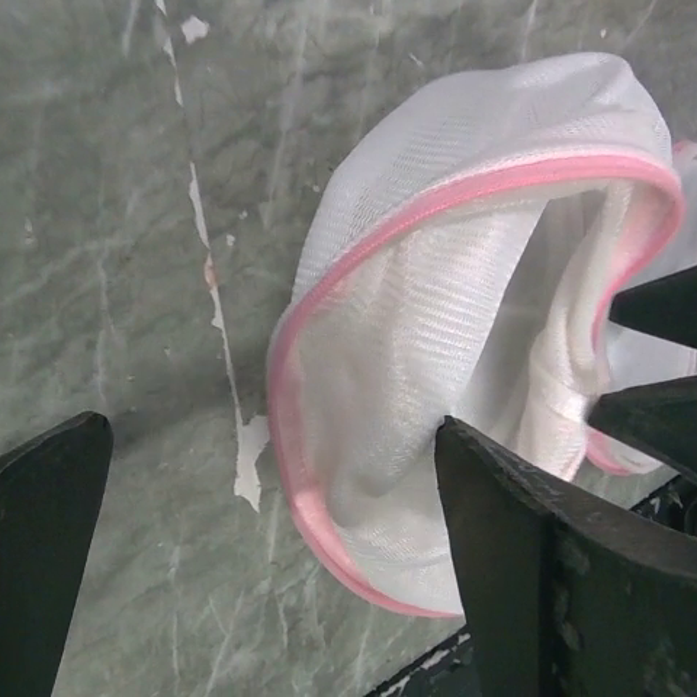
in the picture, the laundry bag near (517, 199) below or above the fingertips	above
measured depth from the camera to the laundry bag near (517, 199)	0.141 m
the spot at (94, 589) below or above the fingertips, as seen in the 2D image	below
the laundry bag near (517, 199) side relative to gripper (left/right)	right
